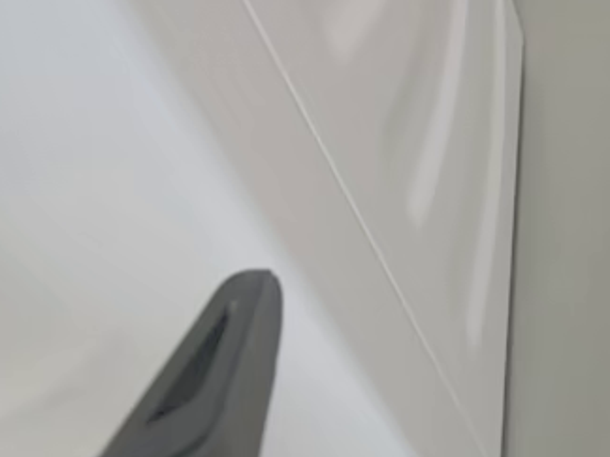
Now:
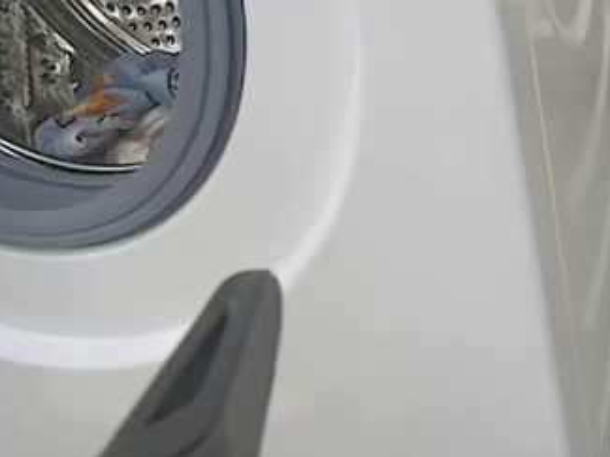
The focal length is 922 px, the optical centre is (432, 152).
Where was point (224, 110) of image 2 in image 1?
out of view
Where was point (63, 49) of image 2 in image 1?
out of view
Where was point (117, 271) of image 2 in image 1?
out of view
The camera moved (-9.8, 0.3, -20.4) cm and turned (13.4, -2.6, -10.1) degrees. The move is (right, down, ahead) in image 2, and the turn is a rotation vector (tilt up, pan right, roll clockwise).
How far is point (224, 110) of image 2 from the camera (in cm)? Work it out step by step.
Same point in image 1: out of view, so can't triangulate
Estimated depth ≈ 47.2 cm
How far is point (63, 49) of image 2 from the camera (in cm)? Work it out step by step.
Same point in image 1: out of view, so can't triangulate
Estimated depth ≈ 79.9 cm
